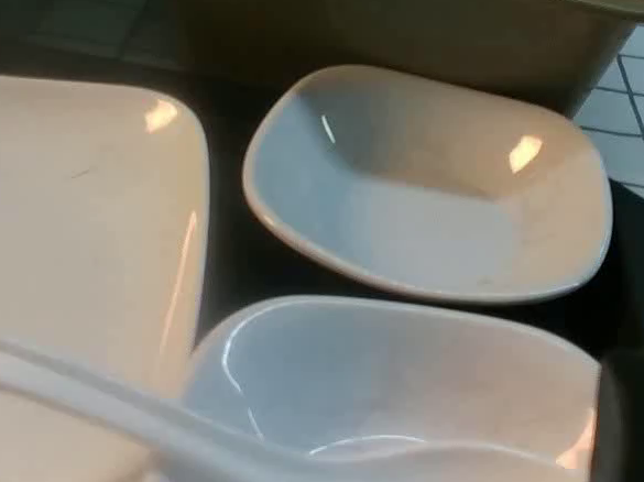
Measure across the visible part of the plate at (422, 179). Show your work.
Actual size ≈ 12.6 cm
Edge pixels: (250, 147), (609, 233)
Apparent size = √((609 − 250)² + (233 − 147)²) = 369 px
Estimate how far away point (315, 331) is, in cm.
27.7
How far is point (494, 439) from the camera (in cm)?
27.8
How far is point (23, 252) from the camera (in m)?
0.310
